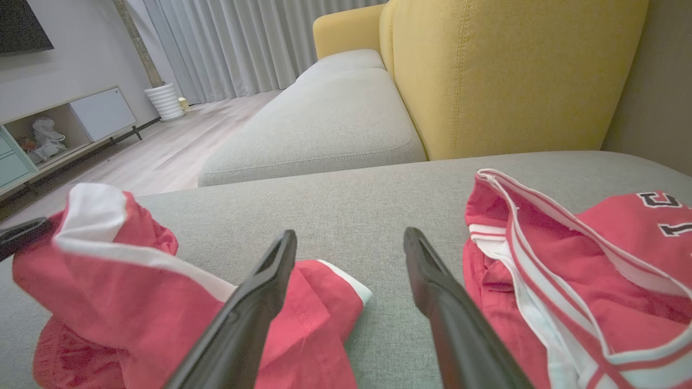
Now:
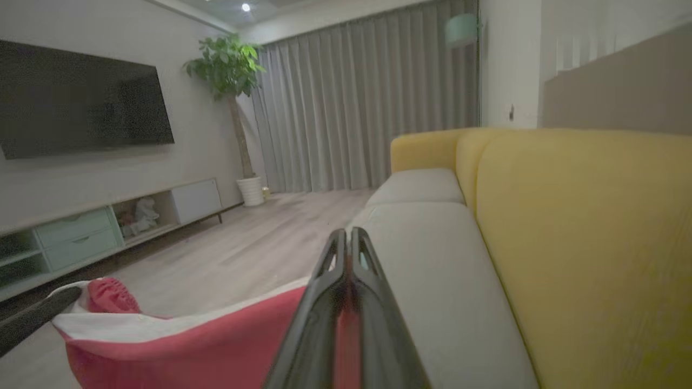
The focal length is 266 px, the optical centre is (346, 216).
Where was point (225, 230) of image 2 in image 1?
[148, 144]
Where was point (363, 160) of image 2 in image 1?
[286, 53]
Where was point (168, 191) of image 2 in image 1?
[66, 105]
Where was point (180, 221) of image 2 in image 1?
[93, 139]
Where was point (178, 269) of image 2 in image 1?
[109, 182]
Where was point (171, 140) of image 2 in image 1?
[48, 45]
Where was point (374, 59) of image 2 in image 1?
out of view
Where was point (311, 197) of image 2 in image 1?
[237, 102]
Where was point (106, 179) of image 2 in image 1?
out of view
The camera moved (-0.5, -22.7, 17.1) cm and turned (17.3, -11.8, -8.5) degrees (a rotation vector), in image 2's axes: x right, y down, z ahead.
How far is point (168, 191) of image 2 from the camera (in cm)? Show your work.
Match in image 1: (66, 105)
Lens distortion: too large to triangulate
Depth: about 228.8 cm
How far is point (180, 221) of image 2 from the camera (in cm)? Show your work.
Match in image 1: (93, 139)
Lens distortion: too large to triangulate
Depth: about 235.4 cm
